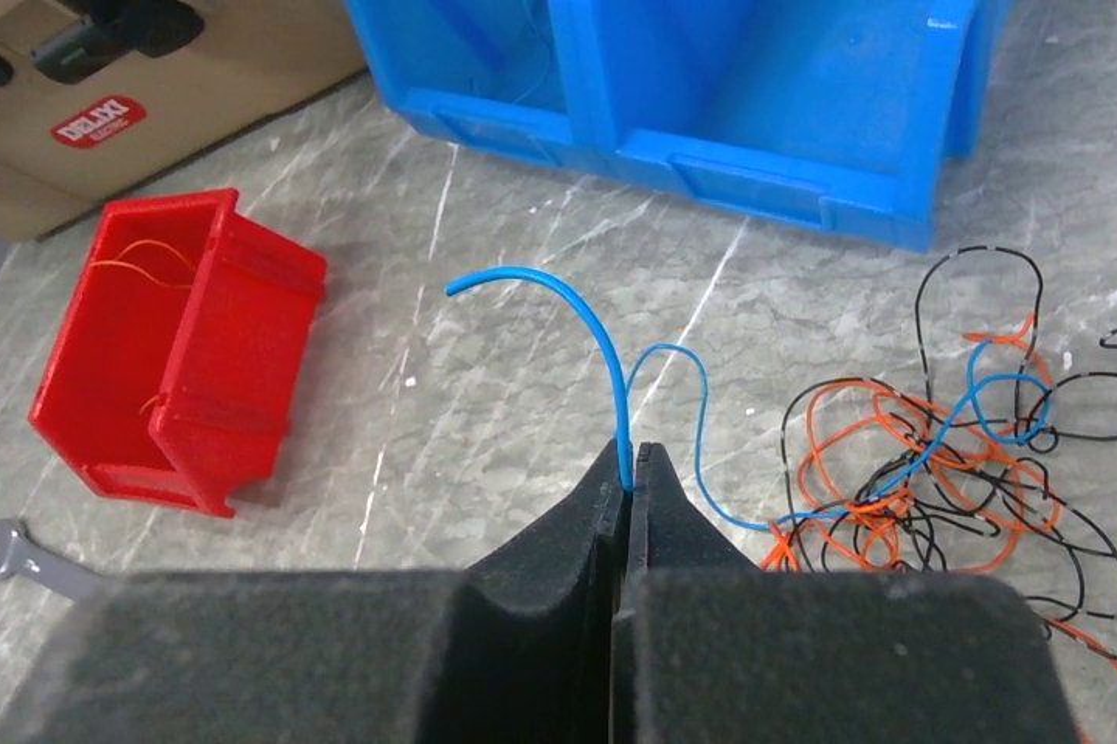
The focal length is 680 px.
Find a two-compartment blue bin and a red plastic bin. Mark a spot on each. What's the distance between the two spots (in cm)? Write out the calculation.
Two-compartment blue bin: at (787, 109), depth ≈ 34.3 cm
Red plastic bin: at (162, 402), depth ≈ 34.5 cm
Gap in the image plane ≈ 35.6 cm
Depth gap = 34.5 - 34.3 = 0.2 cm
Straight-line distance = sqrt(gap in the image plane^2 + depth gap^2) = sqrt(35.6^2 + 0.2^2) = 35.6 cm
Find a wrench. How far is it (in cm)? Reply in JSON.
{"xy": [33, 557], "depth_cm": 46.7}
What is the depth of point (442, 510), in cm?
35.6
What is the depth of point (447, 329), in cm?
39.0
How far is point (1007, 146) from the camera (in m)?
0.299
